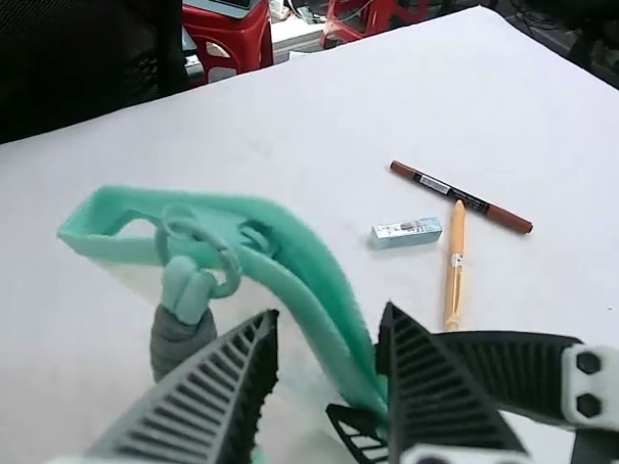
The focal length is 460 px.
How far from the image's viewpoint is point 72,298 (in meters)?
0.340

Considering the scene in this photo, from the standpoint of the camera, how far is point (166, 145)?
436mm

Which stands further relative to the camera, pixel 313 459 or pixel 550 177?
pixel 550 177

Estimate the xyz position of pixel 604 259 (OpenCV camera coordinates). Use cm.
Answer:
(23.2, 2.1, 36.9)

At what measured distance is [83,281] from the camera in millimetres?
349

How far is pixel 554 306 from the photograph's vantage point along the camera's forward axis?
34.3 centimetres

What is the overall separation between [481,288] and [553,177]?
0.482 ft

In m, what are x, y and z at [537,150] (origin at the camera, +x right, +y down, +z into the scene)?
(0.215, -0.077, 0.442)

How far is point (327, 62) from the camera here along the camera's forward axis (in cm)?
51.8

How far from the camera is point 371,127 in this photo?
45.6 centimetres

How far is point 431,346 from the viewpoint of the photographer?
0.116 meters

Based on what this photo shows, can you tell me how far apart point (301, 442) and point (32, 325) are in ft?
0.678

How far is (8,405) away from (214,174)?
230mm

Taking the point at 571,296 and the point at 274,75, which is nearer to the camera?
the point at 571,296

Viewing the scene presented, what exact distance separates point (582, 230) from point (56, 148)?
470 mm

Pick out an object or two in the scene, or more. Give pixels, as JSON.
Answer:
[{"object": "brown pen", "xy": [455, 193]}]

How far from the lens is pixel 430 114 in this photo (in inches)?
18.44
